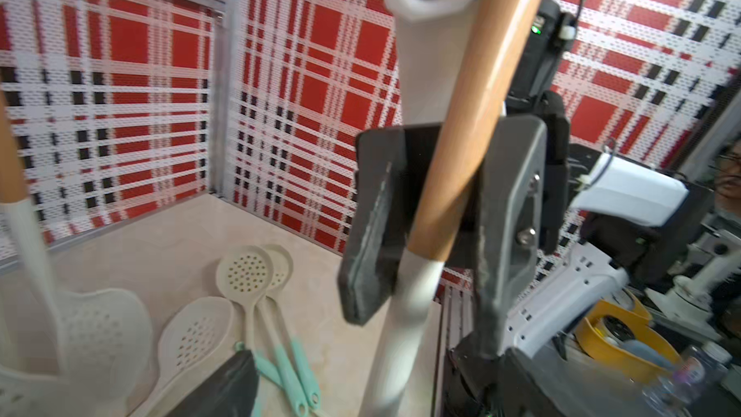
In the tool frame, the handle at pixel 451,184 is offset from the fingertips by 0.025 meters right, 0.051 meters up and 0.026 meters forward.
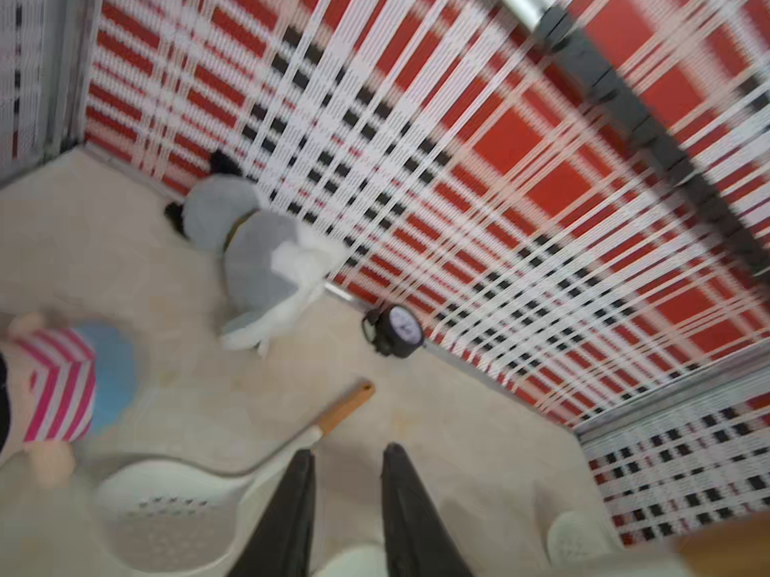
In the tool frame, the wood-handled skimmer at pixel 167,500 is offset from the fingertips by 0.157 meters left, 0.212 meters down and 0.117 meters forward.
